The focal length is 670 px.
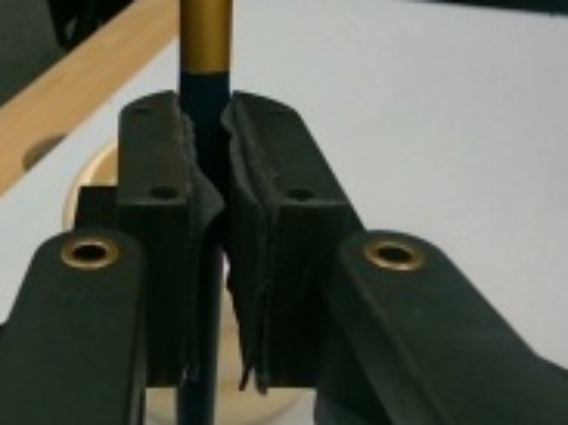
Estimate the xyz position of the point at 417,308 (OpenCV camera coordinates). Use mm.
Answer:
(13, 9, 71)

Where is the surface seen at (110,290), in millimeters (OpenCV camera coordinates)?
(-18, 8, 68)

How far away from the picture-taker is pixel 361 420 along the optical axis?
0.082 metres

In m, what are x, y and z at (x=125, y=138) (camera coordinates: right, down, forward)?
(-0.023, -0.011, 0.095)

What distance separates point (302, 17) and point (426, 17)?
0.093m

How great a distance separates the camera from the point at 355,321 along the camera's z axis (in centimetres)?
7.5

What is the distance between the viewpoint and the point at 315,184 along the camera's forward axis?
87mm

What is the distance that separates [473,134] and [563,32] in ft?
0.467

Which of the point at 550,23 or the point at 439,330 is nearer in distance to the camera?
the point at 439,330

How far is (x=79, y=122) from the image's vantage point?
481 millimetres

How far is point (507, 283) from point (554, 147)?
0.113 metres

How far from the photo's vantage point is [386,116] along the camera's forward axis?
44.2cm

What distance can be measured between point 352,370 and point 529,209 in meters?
0.318

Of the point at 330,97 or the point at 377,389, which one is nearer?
the point at 377,389

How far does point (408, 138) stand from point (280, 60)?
123 mm

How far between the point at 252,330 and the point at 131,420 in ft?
0.117

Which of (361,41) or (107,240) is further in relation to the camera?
(361,41)

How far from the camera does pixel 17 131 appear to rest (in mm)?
476

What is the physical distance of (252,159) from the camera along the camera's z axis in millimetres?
93

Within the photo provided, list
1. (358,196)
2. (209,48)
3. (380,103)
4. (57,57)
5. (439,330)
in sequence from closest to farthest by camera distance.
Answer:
(439,330)
(209,48)
(358,196)
(380,103)
(57,57)

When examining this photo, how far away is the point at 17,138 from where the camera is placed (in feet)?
1.547

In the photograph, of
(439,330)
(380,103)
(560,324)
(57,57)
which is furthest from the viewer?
(57,57)

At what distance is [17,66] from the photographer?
1785 mm
